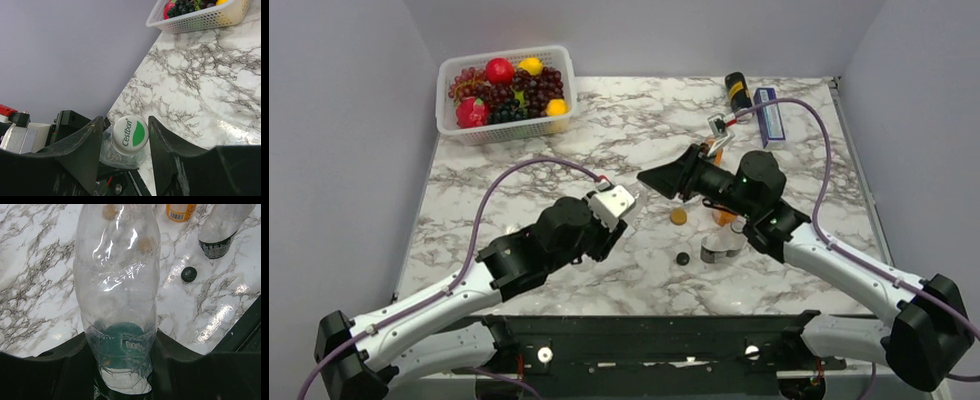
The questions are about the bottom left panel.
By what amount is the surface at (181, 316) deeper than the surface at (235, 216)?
7.8 cm

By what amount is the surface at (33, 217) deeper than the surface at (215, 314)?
9.8 cm

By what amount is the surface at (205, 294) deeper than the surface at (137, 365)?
24.6 cm

